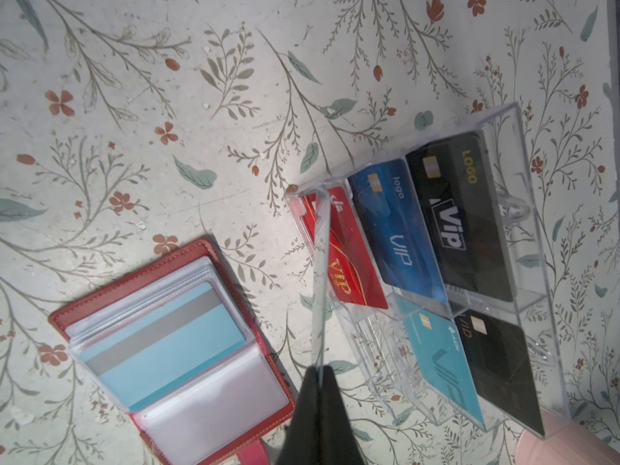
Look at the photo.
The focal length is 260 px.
Q: Say how far the point at (43,238) is from the point at (49,183). (in cm) Number only.
A: 3.2
Q: Say how far the point at (387,173) is from the point at (127,316). (in cm) Number only.
A: 18.0
Q: Depth of the point at (43,238) from the viewer, in cm? Number only.
A: 16.3
